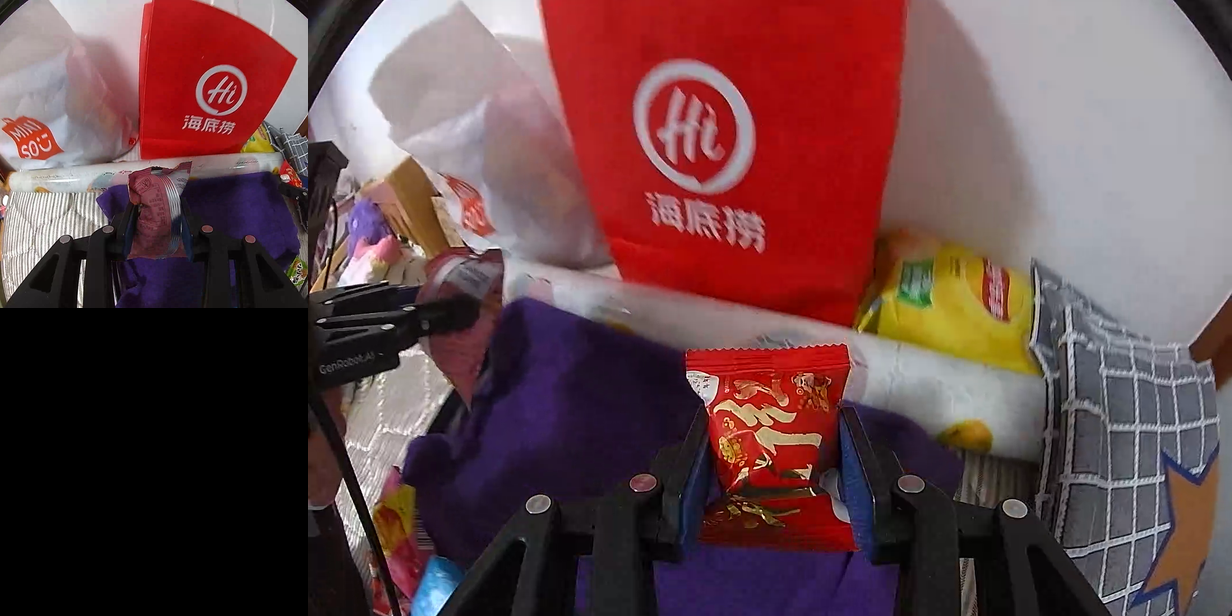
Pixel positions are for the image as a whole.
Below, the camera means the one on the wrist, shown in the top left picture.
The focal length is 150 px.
**Give me the range from the camera to the surface at (278, 116). Roughly is fine.**
approximately 36 cm

**Give me the range from the camera to the surface at (205, 193). Roughly is fine.**
approximately 23 cm

**Give me the range from the camera to the surface at (252, 111). Roughly is fine.**
approximately 20 cm

**Give me the range from the camera to the surface at (57, 168). Roughly is fine.**
approximately 19 cm

